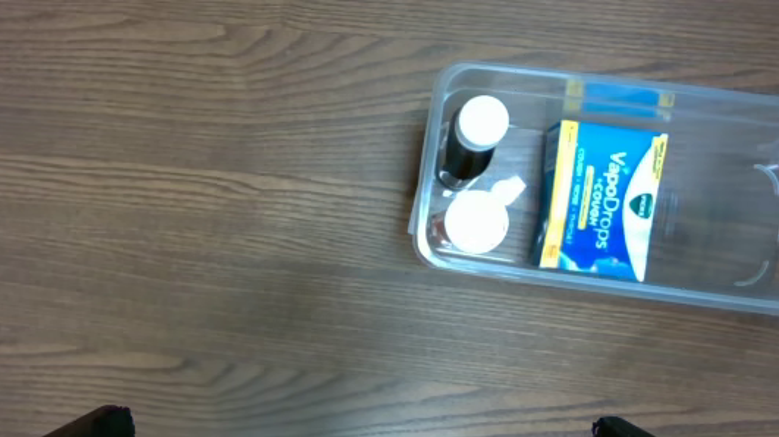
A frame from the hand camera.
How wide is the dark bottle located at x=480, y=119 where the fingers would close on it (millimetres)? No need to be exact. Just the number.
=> 31
